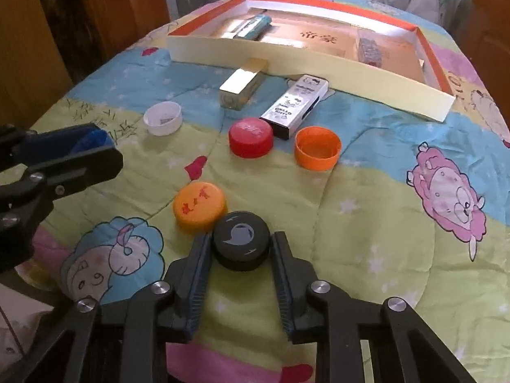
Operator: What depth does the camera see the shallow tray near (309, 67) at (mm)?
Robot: about 208 millimeters
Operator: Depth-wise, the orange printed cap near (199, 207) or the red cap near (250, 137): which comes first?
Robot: the orange printed cap
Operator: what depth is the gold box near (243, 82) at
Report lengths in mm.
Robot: about 197 millimeters
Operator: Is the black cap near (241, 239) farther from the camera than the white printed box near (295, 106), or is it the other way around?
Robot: the white printed box
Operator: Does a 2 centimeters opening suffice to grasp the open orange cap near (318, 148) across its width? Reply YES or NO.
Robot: NO
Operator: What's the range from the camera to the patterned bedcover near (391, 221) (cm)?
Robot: about 13.0 centimeters
